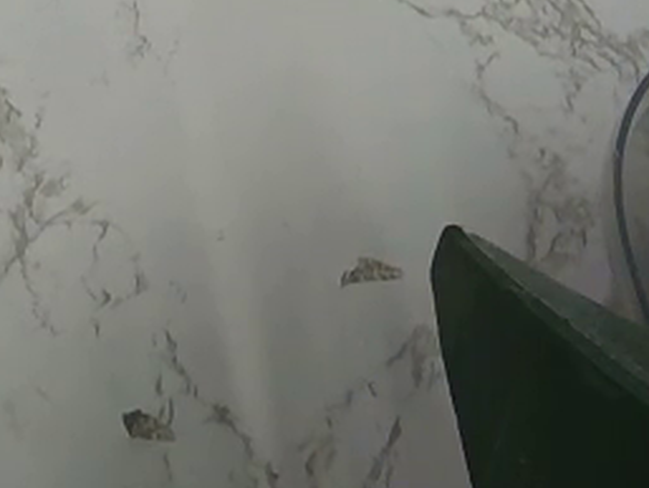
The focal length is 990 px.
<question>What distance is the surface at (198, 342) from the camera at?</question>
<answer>22.1 cm</answer>
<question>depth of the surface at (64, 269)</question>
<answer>22.1 cm</answer>
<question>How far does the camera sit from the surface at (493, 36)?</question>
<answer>27.1 cm</answer>
